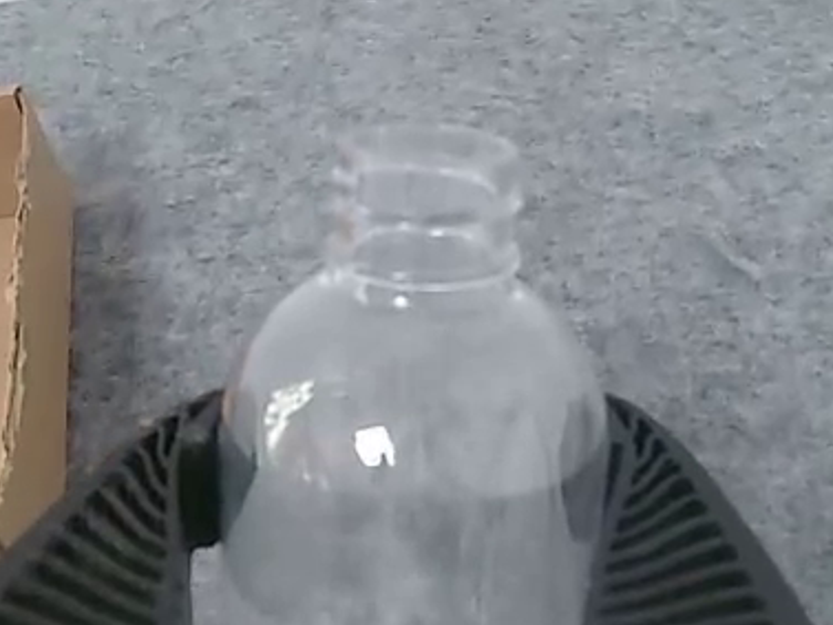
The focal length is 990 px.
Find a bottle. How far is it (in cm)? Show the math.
Location: (416, 449)
Endpoints: (222, 437), (604, 437)
Size in pixels = 604 - 222 = 382 px
Real size ≈ 4.4 cm
Depth = focal length · real size / size in pixels = 990 · 4.4 / 382 = 11.4 cm
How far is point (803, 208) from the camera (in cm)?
33.6
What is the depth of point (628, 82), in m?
0.384
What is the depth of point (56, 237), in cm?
32.0
